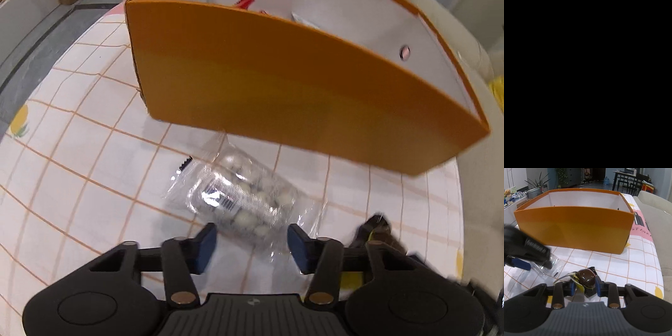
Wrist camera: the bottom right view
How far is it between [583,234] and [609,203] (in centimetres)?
21.5

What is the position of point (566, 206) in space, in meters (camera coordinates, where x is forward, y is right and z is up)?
(0.166, -0.040, 0.087)

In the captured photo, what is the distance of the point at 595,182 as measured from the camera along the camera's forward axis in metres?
3.947

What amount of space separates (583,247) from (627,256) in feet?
0.369

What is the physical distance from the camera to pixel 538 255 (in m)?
0.105

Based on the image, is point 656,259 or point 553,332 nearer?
point 553,332

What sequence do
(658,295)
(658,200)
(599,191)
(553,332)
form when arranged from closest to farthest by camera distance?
(553,332), (658,295), (599,191), (658,200)

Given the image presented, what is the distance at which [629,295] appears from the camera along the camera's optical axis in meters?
0.069

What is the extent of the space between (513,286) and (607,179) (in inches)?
196.03

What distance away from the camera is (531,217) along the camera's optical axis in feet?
0.622

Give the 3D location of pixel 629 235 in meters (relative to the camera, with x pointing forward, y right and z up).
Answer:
(0.295, 0.138, 0.054)

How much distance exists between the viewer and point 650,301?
0.053 m

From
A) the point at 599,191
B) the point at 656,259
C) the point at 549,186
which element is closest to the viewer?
the point at 656,259

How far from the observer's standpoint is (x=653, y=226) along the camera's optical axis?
37.9cm

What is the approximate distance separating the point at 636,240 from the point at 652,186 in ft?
8.318

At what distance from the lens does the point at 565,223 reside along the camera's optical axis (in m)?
0.194

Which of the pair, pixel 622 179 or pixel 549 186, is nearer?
pixel 549 186

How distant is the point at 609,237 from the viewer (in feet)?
0.673

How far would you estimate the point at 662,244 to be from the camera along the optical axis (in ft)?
0.970

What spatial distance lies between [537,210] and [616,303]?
8.51 inches

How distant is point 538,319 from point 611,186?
447.1 centimetres

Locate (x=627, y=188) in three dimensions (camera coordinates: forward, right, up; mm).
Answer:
(2832, 1496, 2401)

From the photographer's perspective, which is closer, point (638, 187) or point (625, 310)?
point (625, 310)
